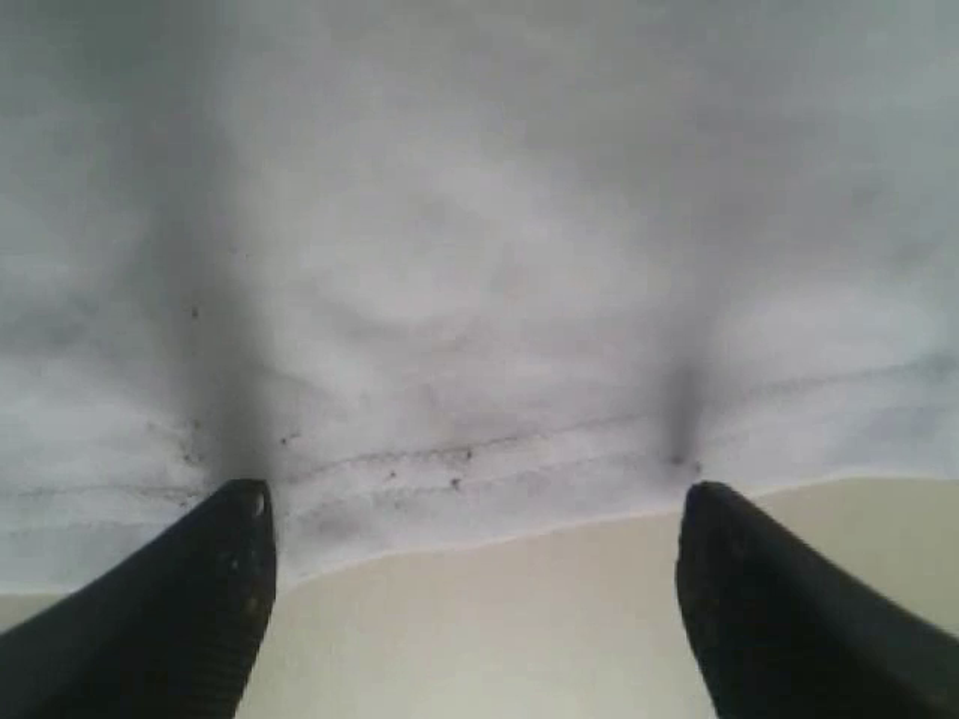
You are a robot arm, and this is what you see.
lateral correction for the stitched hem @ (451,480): left by 0.4 centimeters
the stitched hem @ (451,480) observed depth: 14.0 centimeters
